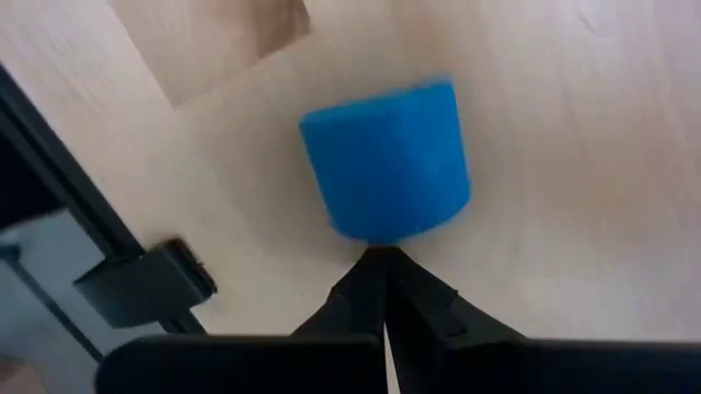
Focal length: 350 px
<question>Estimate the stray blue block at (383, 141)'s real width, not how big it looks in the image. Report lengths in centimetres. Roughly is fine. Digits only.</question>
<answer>4</answer>
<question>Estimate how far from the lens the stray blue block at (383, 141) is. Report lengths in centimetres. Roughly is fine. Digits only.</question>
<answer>8</answer>
